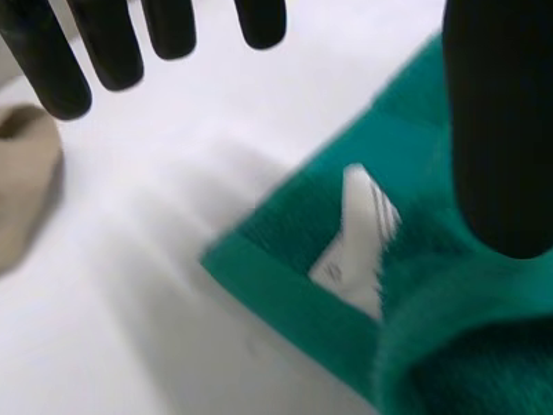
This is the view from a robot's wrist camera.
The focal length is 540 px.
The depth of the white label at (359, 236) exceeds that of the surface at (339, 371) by three centimetres.
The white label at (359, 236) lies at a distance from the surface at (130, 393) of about ten centimetres.
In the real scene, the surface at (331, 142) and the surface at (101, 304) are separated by twelve centimetres, point to point.
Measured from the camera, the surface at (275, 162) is twenty-five centimetres away.
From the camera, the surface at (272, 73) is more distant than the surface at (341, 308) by fourteen centimetres.
